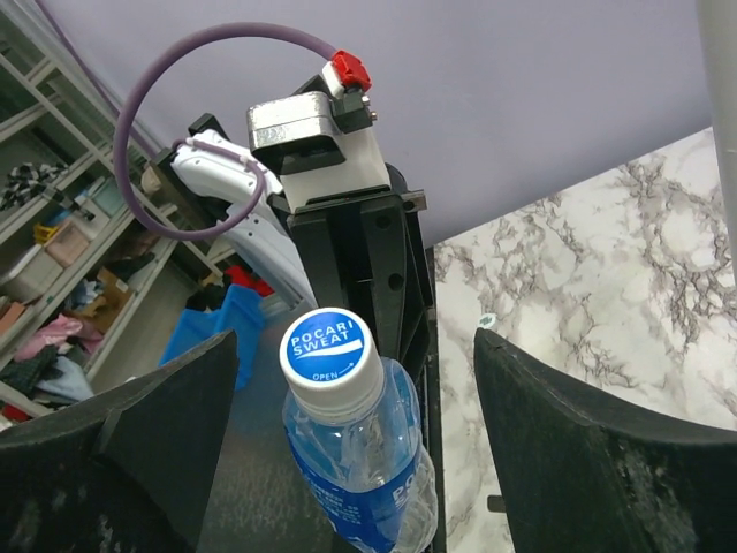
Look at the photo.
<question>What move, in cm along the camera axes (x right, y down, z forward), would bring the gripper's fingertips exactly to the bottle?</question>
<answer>(0.0, 2.1, -0.8)</answer>
